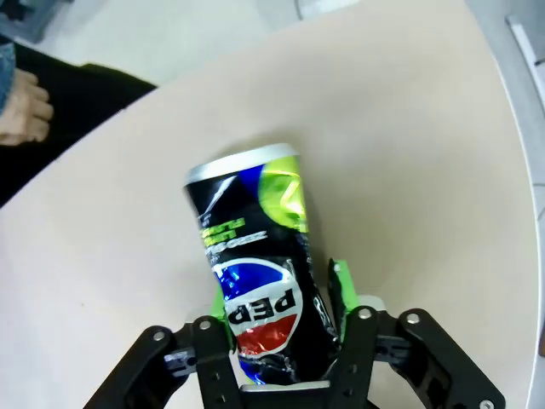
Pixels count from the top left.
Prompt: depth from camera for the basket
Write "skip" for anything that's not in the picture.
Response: skip

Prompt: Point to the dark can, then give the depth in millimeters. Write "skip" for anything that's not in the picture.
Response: (256, 276), 118 mm

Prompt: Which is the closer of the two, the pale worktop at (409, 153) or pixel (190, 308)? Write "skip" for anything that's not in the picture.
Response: The pale worktop at (409, 153), I think.

